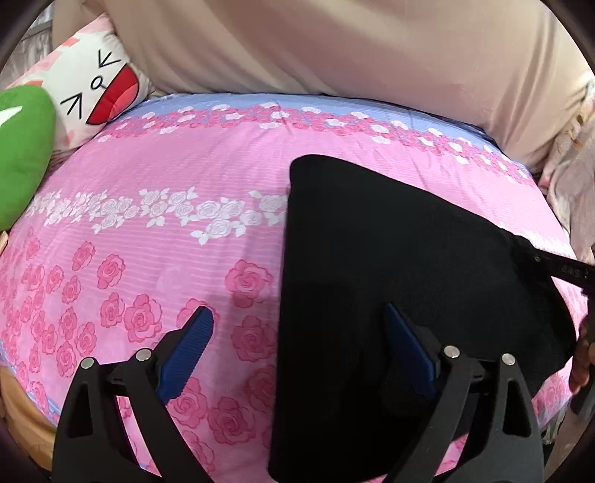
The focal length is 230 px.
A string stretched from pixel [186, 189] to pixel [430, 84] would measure 508 mm.
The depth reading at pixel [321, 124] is 363 mm.
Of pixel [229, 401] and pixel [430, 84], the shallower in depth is pixel [229, 401].
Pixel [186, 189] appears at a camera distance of 231 mm.
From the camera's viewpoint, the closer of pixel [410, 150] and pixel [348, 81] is pixel [410, 150].
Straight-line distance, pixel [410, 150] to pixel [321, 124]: 163 mm.
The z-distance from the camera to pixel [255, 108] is 399 mm.
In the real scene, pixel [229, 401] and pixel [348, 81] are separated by 551 mm, point to point.
